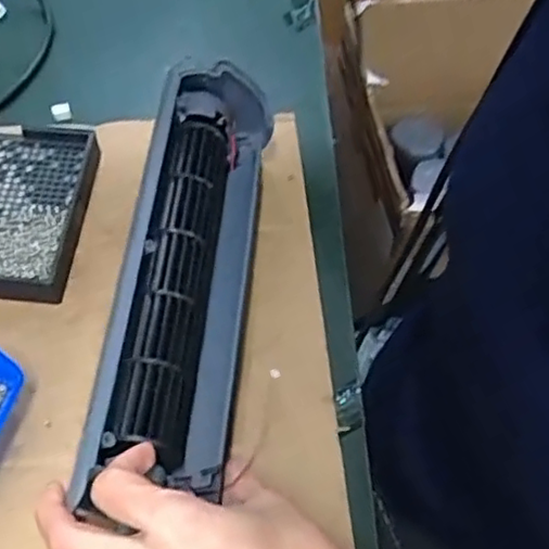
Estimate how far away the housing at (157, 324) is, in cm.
41.3
